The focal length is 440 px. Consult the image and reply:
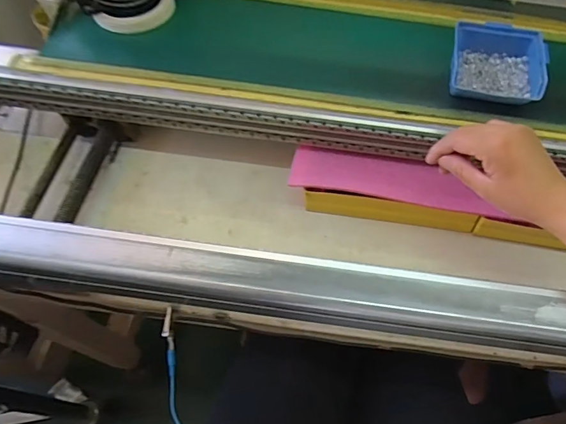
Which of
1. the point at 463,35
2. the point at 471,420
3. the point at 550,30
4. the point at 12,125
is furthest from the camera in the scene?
the point at 471,420

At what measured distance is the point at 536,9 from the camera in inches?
22.56

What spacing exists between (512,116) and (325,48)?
28.6 centimetres

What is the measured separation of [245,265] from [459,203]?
26.0 centimetres

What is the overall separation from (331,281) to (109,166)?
38.9 centimetres

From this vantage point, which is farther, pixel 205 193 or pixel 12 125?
pixel 12 125

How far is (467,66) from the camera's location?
20.39 inches

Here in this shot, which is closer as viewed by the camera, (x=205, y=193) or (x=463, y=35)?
(x=463, y=35)

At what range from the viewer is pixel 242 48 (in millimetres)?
664

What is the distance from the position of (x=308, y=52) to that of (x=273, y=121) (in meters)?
0.178

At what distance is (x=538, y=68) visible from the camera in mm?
468

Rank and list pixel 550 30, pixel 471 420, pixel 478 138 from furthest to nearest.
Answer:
pixel 471 420, pixel 550 30, pixel 478 138

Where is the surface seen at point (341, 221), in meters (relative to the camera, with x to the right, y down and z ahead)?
(0.079, 0.012, 0.565)

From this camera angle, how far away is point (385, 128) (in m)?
0.509

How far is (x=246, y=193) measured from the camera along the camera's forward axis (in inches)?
23.88

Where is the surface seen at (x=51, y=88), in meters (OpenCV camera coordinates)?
(-0.266, -0.145, 0.594)

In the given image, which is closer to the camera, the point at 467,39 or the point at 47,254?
the point at 47,254

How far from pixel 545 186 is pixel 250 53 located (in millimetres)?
462

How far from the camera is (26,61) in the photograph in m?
0.601

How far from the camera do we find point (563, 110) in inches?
20.20

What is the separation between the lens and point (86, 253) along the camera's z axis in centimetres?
45.0

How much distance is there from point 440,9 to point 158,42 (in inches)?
15.46

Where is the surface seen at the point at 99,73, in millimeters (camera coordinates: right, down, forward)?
(-207, -161, 574)
